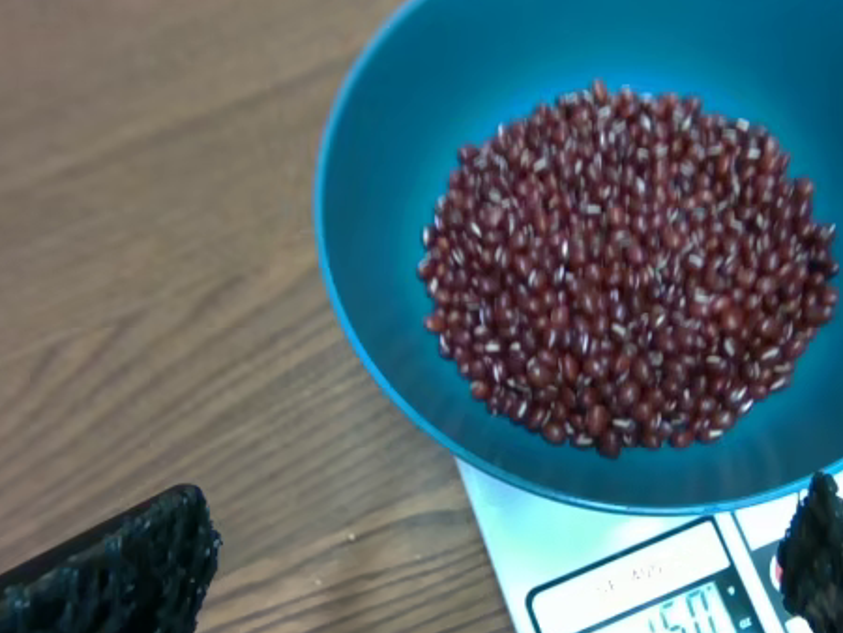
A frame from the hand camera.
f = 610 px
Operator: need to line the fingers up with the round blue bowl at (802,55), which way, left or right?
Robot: right
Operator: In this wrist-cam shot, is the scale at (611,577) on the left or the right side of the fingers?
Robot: Right for the scale at (611,577).
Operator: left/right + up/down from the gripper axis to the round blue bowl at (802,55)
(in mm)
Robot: Go 91 mm to the right and 60 mm up.
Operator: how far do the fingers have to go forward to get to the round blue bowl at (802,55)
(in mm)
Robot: 133 mm more.
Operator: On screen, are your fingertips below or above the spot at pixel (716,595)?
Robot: The fingertips appear above the spot at pixel (716,595) in the 2D image.
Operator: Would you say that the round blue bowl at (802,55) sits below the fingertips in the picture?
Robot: No.
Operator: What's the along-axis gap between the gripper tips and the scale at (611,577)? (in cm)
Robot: The scale at (611,577) is 6.9 cm ahead.
